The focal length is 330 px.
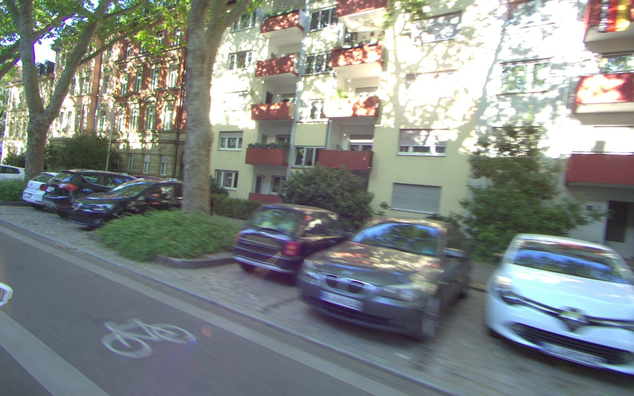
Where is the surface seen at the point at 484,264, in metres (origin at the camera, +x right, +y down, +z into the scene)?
(5.73, 1.92, 11.26)

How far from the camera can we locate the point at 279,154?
65.3ft

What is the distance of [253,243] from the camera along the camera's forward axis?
19.8 ft

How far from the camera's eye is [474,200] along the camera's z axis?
481 inches

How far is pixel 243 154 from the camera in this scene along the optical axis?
22443 millimetres

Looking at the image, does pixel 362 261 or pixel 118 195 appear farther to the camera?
pixel 118 195

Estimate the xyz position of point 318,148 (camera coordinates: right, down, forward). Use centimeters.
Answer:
(-2, -335, 1960)

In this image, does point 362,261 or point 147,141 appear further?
point 147,141

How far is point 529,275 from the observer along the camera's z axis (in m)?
4.38

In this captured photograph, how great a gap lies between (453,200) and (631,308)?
12201 millimetres

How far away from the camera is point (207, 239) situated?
748 centimetres

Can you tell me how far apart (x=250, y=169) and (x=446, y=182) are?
12.7 metres

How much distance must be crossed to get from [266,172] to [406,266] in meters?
19.5

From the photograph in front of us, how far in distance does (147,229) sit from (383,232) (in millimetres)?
5252

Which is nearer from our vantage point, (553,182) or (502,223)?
(502,223)

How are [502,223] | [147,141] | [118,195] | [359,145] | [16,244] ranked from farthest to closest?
[147,141], [359,145], [502,223], [118,195], [16,244]

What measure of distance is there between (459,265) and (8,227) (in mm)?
11213

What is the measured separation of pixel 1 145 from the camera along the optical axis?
55.3m

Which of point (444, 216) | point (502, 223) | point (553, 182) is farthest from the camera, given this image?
point (444, 216)

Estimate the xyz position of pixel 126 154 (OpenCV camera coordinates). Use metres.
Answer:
(-17.41, -4.54, 29.63)

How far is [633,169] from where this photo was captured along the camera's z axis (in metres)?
11.3

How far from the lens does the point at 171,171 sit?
26.1m

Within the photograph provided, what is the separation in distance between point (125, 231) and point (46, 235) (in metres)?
2.59
